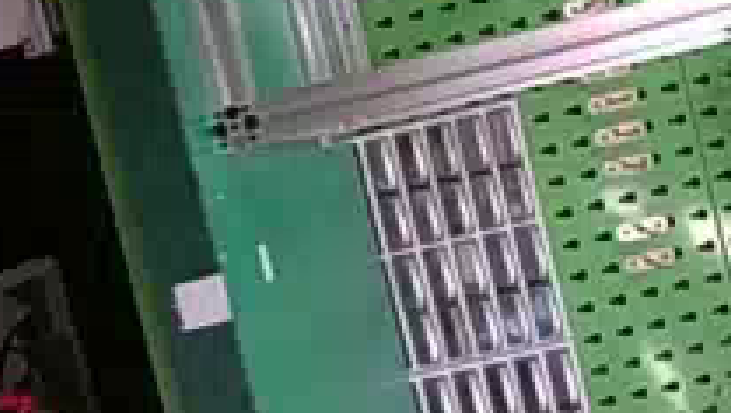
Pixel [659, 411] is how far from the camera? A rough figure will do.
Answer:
119 centimetres
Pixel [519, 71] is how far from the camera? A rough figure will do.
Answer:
33 centimetres
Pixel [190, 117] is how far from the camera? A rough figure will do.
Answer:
31 centimetres
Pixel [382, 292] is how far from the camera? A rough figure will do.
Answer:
99 centimetres
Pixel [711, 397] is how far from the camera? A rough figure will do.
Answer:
118 centimetres
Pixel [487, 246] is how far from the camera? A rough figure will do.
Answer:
102 centimetres
